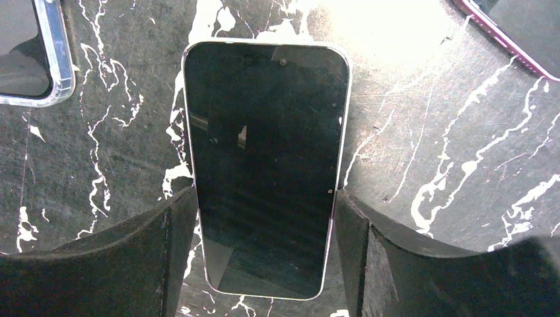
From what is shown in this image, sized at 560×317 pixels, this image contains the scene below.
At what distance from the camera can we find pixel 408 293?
0.066m

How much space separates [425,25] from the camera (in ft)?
0.382

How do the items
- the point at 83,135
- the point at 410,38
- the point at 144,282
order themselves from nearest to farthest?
1. the point at 144,282
2. the point at 410,38
3. the point at 83,135

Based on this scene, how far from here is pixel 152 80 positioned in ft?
0.426

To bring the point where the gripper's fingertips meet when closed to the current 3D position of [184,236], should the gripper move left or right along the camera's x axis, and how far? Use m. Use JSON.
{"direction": "left", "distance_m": 0.034}

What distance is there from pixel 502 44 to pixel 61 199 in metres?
0.231

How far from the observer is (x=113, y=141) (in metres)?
0.144

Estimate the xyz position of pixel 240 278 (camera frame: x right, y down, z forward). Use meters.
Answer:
(-0.024, 0.069, 0.169)

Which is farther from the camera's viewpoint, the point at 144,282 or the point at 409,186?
the point at 409,186

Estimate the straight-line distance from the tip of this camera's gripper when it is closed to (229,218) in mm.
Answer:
23

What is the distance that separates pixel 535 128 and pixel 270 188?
12.9 centimetres

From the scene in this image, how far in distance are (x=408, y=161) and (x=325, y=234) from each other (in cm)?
5.7

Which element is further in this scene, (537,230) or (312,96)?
(537,230)

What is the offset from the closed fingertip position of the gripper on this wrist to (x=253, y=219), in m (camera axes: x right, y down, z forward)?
(-0.006, 0.013, 0.001)

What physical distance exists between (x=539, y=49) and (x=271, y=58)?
0.106m

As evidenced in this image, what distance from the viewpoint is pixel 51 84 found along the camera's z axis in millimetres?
122

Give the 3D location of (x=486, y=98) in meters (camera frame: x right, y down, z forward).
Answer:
(0.093, -0.029, 0.128)

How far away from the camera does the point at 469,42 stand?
118 millimetres

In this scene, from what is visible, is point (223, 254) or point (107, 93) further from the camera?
point (223, 254)

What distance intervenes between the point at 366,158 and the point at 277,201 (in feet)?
0.163

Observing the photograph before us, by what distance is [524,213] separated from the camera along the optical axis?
6.05 inches

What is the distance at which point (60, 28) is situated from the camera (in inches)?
4.62

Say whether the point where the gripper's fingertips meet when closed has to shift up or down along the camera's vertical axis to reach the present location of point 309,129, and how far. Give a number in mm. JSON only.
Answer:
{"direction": "up", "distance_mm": 32}

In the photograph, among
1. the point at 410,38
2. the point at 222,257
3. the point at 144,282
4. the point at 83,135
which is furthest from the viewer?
the point at 222,257

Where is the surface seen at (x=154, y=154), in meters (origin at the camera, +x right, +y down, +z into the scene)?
(-0.065, -0.004, 0.146)

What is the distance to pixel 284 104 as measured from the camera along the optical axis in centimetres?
12.4

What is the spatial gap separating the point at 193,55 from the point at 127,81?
38 mm
